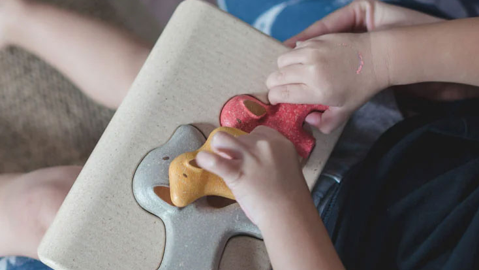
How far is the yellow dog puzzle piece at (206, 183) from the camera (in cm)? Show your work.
Edges: (222, 126), (222, 198)
Physical size ≈ 5.7 cm
Size in pixels = 198 − 126 = 72 px
Focal length ≈ 590 px
Depth = focal length × physical size ÷ size in pixels = 590 × 5.7 ÷ 72 = 46.7 cm
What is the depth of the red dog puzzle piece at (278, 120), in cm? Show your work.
Edges: (219, 113), (315, 140)
Physical size ≈ 8.7 cm
Size in pixels = √((315 − 219)² + (140 − 113)²) = 100 px
Depth = focal length × physical size ÷ size in pixels = 590 × 8.7 ÷ 100 = 51.3 cm
